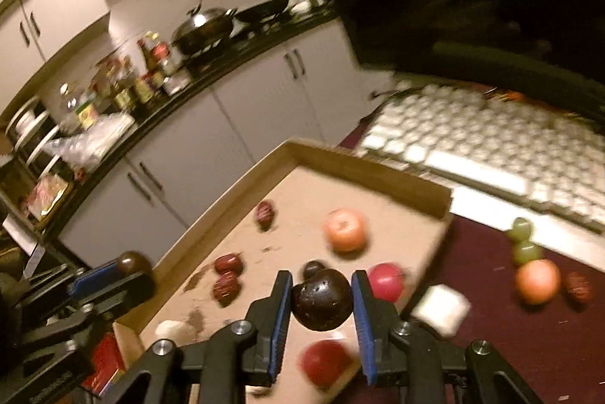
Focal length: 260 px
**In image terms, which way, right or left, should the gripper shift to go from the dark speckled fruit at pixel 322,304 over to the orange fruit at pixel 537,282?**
right

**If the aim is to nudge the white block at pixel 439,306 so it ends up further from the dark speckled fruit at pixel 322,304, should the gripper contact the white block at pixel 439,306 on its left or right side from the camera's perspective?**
left

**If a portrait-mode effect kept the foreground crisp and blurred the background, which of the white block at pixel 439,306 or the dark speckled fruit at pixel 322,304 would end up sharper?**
the dark speckled fruit

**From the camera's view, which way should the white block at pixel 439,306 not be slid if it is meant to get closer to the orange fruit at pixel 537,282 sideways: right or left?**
left

